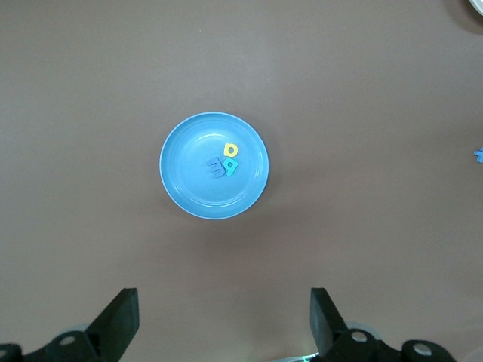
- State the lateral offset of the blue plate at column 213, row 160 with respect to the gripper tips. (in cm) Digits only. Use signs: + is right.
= -4.6
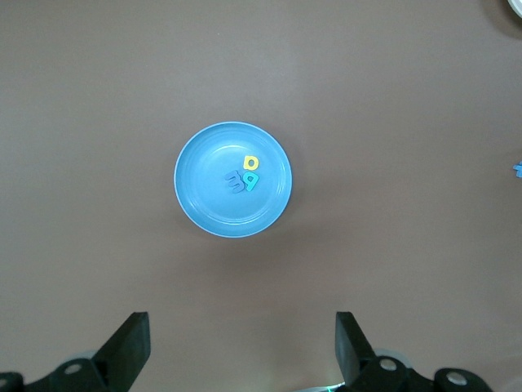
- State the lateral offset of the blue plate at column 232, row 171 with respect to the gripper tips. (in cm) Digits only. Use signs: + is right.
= -4.3
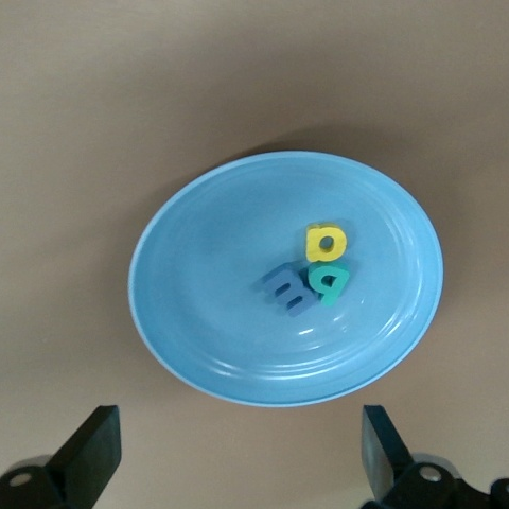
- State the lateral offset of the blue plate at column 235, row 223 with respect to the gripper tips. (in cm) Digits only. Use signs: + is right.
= -0.9
